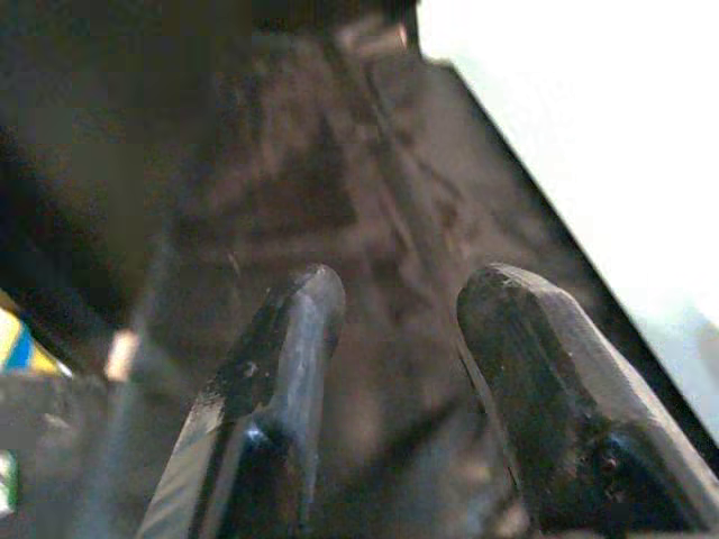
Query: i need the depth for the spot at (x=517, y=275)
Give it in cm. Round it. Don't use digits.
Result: nine centimetres
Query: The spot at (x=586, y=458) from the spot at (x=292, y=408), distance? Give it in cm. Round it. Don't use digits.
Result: four centimetres
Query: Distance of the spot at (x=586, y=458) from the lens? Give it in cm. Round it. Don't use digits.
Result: six centimetres
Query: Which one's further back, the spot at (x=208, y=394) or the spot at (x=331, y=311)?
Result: the spot at (x=331, y=311)
